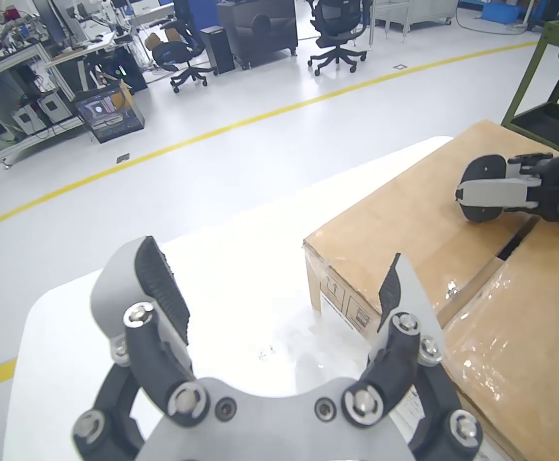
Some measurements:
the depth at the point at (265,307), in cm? Somewhere near 35.3 cm.
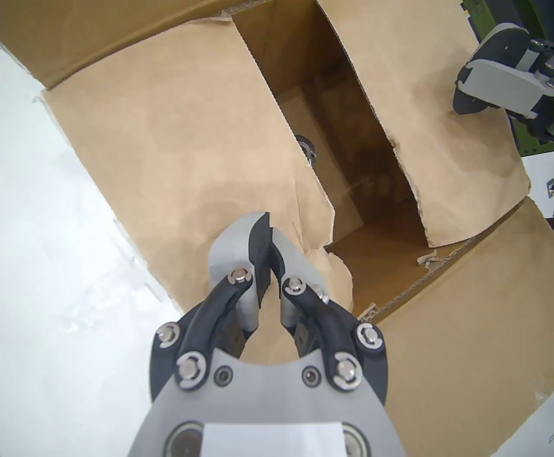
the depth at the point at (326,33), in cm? Somewhere near 19.4 cm.
